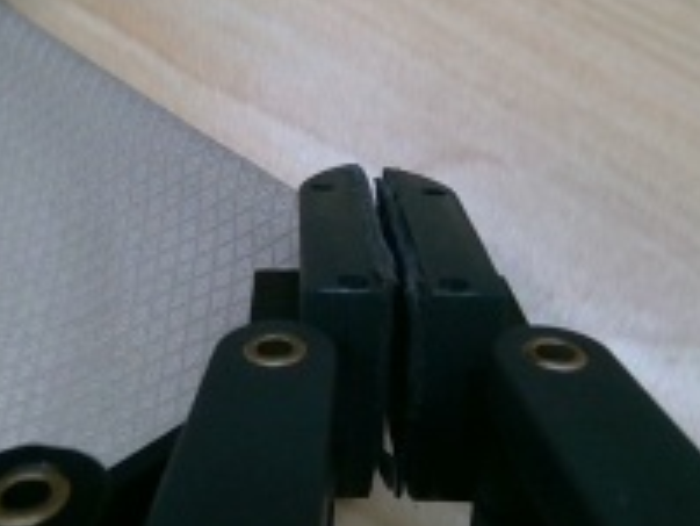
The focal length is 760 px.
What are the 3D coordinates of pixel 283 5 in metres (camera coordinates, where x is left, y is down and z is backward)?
(0.013, -0.052, -0.148)

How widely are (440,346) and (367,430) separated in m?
0.011

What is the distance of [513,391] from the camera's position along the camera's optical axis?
0.067 meters

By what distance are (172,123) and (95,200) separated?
2.0 cm

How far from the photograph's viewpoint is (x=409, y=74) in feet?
0.461

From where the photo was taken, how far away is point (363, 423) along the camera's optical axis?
3.08 inches

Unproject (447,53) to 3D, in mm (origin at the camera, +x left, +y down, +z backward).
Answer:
(-18, -40, -142)

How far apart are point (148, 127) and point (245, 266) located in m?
0.041

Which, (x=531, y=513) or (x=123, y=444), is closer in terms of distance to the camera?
(x=531, y=513)

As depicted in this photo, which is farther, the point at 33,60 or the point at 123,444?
the point at 33,60

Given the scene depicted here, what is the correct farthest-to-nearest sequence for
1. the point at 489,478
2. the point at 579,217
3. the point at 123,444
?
the point at 579,217 → the point at 123,444 → the point at 489,478

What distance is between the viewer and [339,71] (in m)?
0.141

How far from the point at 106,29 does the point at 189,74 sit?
22mm

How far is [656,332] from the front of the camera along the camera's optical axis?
121 millimetres

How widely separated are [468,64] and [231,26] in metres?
0.047

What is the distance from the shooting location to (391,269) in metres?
0.081

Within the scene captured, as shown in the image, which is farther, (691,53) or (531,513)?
(691,53)

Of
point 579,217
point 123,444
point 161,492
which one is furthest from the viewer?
point 579,217

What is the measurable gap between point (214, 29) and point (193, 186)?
0.117 ft

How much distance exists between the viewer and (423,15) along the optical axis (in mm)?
146

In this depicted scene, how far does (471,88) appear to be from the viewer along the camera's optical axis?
139 mm

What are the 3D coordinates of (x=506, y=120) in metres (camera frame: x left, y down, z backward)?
(-0.028, -0.026, -0.136)

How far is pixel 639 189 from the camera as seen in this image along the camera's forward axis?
0.428 ft
